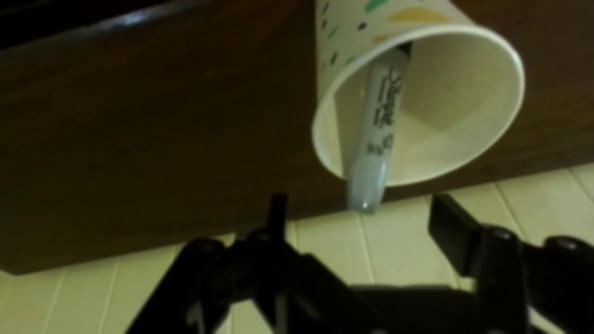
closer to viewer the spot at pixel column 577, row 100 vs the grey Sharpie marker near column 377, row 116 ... The grey Sharpie marker near column 377, row 116.
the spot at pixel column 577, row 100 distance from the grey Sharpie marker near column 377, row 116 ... 25.1 centimeters.
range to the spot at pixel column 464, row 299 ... 9.1 centimeters.
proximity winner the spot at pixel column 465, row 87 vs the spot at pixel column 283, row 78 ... The spot at pixel column 465, row 87.
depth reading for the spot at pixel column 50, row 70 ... 23.2 centimeters.
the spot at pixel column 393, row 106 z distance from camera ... 17.0 centimeters.
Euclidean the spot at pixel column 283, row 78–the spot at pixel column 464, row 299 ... 20.1 centimeters.
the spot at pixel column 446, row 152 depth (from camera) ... 18.0 centimeters.
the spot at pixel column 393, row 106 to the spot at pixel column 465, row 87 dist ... 3.6 centimeters.
